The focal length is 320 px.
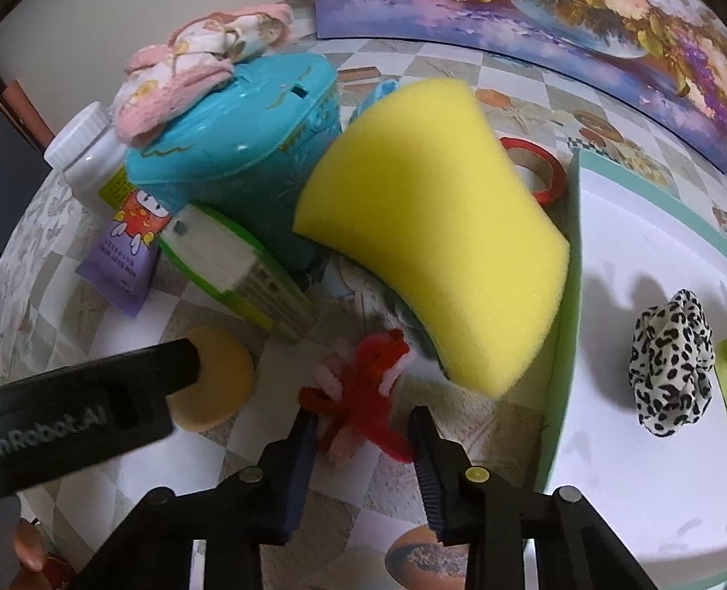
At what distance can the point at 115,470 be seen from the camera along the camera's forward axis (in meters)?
0.121

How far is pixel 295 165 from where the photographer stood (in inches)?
4.11

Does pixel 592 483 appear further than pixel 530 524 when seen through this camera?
Yes

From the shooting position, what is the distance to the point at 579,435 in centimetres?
10.7

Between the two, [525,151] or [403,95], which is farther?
[525,151]

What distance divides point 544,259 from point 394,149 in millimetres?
65

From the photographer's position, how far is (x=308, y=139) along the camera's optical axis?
105 mm

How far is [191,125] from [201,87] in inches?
0.59

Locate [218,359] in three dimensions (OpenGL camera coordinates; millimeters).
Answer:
(-65, -28, -129)

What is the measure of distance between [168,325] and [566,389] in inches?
7.69

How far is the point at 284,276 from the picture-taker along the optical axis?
111 millimetres

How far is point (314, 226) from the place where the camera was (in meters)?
0.076

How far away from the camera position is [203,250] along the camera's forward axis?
0.094 metres

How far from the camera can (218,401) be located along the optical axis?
0.122m

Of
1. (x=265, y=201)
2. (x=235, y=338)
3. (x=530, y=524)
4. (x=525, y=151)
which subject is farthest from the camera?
(x=525, y=151)

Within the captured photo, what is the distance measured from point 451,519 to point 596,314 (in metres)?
0.128

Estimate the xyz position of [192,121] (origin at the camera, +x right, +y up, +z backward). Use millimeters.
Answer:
(-60, 64, -88)

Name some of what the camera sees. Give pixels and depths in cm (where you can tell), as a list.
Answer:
- green tissue pack [236,268]: 8.9 cm
- teal box [242,145]: 8.4 cm
- white tray [561,330]: 12.3 cm
- spotted scrunchie [672,366]
- red fuzzy twist [360,397]: 11.1 cm
- red tape ring [541,170]
